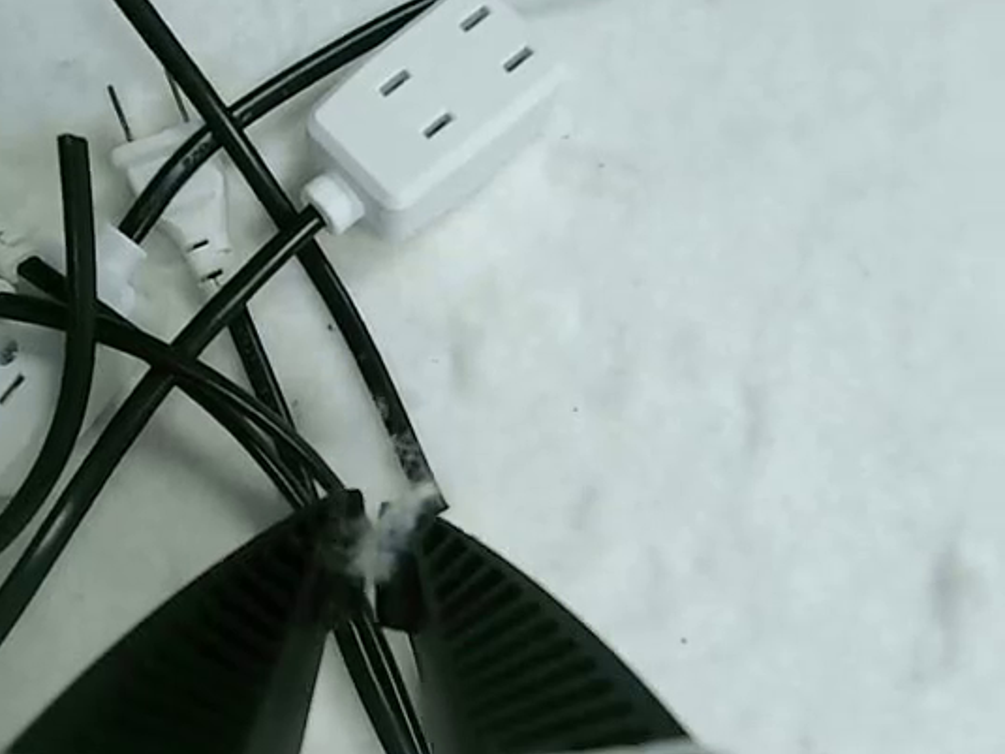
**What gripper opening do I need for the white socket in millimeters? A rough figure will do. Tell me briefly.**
Maybe 46mm.

